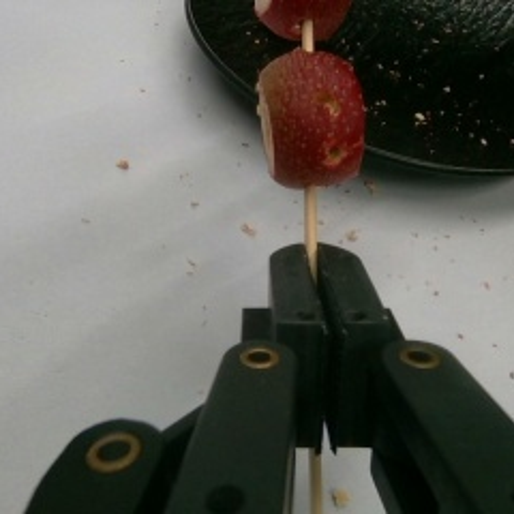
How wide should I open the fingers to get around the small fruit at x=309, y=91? 2.1 cm.
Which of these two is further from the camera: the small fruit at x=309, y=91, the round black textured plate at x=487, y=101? The round black textured plate.
